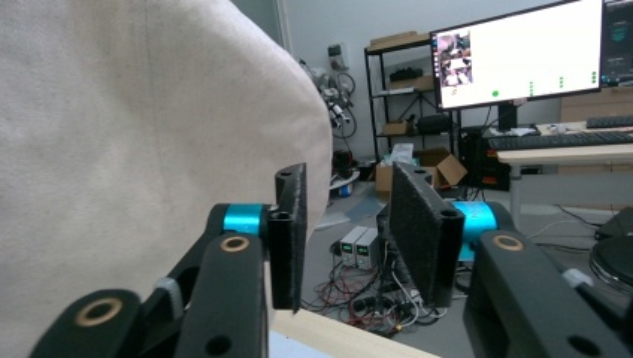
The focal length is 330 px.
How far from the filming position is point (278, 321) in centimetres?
49.7

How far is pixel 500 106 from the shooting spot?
59.46 inches

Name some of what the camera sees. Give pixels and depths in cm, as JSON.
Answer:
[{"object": "lit monitor", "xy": [515, 51], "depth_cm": 134.2}]

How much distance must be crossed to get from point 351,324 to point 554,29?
57.24 inches

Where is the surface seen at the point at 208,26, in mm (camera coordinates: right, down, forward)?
(-47, -66, 141)

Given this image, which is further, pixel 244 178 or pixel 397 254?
pixel 397 254

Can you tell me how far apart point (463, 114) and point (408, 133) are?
20.10 inches

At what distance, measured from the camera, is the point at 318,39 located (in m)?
3.407

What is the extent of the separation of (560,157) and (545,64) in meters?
0.471

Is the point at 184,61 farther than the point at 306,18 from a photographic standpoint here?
No

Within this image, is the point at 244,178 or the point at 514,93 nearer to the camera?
the point at 244,178

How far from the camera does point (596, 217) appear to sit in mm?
1936

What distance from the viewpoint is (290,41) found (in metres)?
3.598

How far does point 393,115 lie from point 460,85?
6.056ft

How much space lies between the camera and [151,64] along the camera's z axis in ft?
0.454

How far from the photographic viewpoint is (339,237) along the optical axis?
2186 millimetres

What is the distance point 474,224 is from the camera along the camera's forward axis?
0.269 ft

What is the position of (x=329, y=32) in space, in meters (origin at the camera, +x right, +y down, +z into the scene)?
(0.129, -1.499, 3.310)
